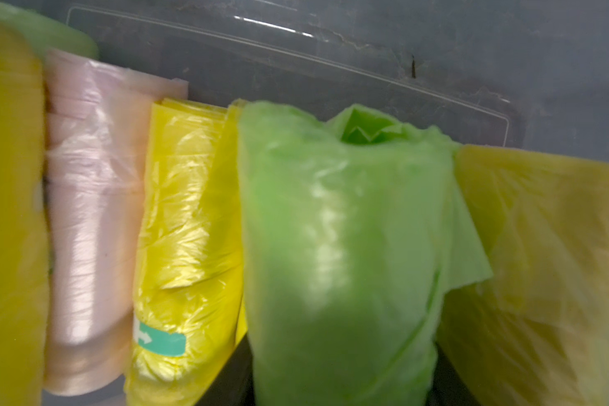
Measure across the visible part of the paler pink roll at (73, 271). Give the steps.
Real size ≈ 12.7 cm
Opposite edges: (47, 390), (119, 67)
Size in the image = √((119 - 47)² + (390 - 67)²) = 331 px
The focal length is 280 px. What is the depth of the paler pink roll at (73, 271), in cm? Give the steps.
Distance from the camera = focal length × real size / size in the image = 280 × 12.7 / 331 = 10.7 cm
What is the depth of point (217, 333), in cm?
12.1
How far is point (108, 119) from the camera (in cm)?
10.5
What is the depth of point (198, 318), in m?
0.114
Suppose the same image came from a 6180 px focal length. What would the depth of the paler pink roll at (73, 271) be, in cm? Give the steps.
Distance from the camera = focal length × real size / size in the image = 6180 × 12.7 / 331 = 237.1 cm
